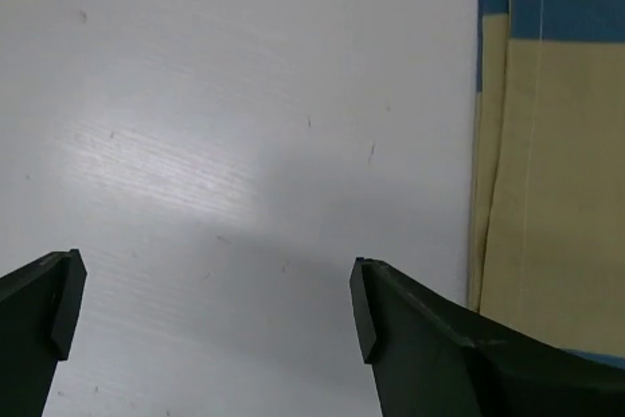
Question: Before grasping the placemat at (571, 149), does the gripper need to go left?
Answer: Nope.

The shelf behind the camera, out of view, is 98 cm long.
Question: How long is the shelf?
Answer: The shelf is 98 cm long.

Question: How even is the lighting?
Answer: The lighting is uneven, with a bright glare at the left and a soft shadow near the middle.

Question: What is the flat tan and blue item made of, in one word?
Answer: Fabric

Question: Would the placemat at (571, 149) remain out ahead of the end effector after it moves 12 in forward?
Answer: Nope.

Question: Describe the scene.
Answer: Two dark gripper fingers reach in from the bottom corners over a pale, scuffed surface. A folded tan and blue piece of fabric lies along the right side.

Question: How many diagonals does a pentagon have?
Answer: A pentagon has five diagonals.

